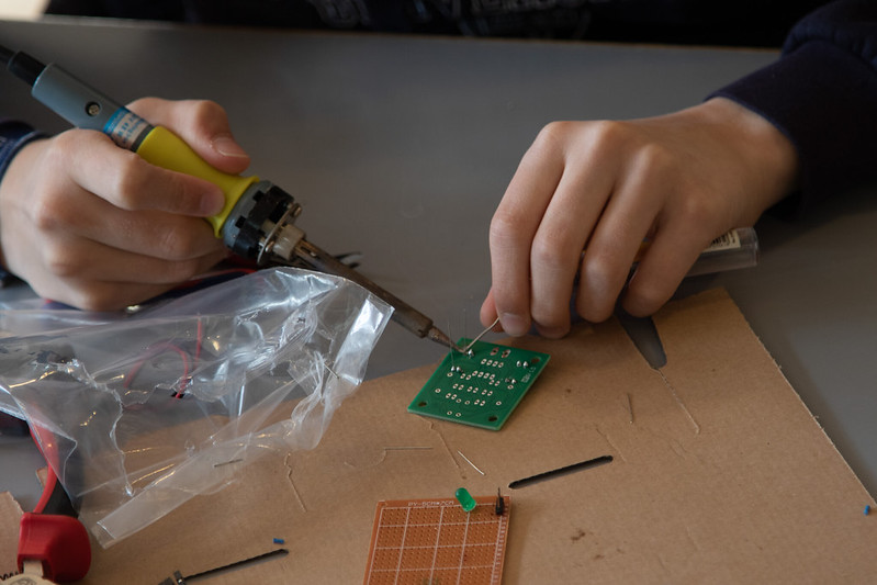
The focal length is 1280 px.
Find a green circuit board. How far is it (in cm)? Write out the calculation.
Position in the image: (480, 384)
Endpoints: (408, 409), (549, 358)
Apparent size = √((549 - 408)² + (409 - 358)²) = 150 px
Physical size ≈ 5.6 cm
Depth = focal length × physical size / apparent size = 1280 × 5.6 / 150 = 47.8 cm
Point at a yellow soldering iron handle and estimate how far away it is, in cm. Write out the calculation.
Position in the image: (193, 166)
Endpoints: (146, 135), (236, 201)
Apparent size = √((236 - 146)² + (201 - 135)²) = 112 px
Physical size ≈ 4.4 cm
Depth = focal length × physical size / apparent size = 1280 × 4.4 / 112 = 50.3 cm
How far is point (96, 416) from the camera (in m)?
0.47
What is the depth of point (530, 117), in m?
0.62
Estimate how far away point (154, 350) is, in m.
0.49
